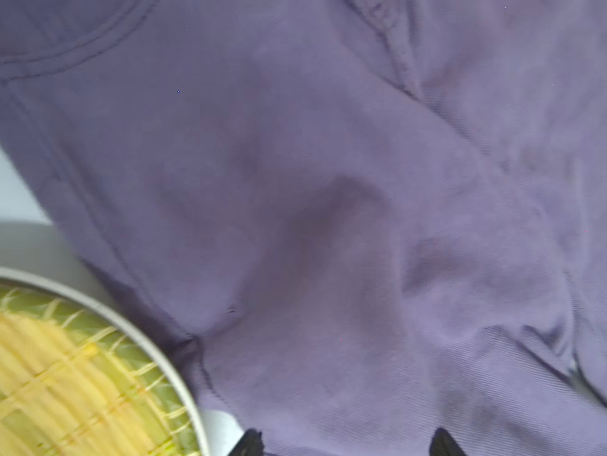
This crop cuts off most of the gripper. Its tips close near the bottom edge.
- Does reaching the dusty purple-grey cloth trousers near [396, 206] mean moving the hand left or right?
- Right.
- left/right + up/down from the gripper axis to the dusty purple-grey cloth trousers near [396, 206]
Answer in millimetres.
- 32 mm to the right; 35 mm up.
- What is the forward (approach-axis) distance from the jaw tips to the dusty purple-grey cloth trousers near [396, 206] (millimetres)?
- 120 mm.
